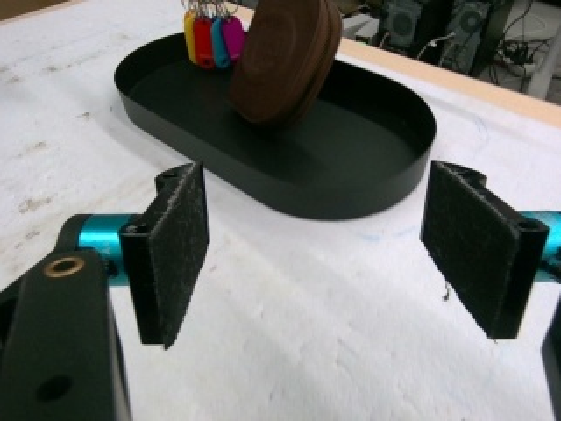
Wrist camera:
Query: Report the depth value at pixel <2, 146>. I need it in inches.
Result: 12.7
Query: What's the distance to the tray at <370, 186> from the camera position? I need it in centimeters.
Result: 23.0
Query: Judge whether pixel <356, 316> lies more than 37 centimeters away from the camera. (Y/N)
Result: N
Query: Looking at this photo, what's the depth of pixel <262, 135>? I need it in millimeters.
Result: 318
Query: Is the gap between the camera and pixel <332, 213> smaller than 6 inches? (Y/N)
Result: N
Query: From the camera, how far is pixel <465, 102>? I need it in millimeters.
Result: 341
